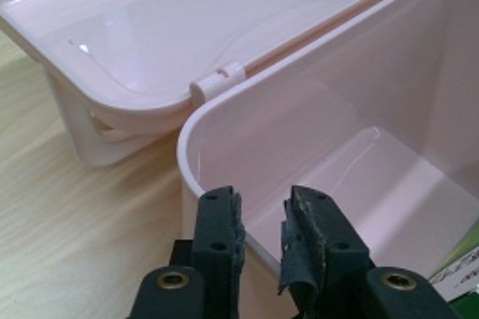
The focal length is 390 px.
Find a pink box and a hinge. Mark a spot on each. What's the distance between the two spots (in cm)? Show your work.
Pink box: at (352, 179), depth ≈ 28.3 cm
Hinge: at (216, 78), depth ≈ 13.5 cm
Offset in the image plane ≈ 9.7 cm
Depth offset = 28.3 - 13.5 = 14.8 cm
Total distance = √(offset in the image plane² + depth offset²) = √(9.7² + 14.8²) = 17.7 cm
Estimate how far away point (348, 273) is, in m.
0.077
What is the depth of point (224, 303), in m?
0.077
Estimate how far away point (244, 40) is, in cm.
19.0
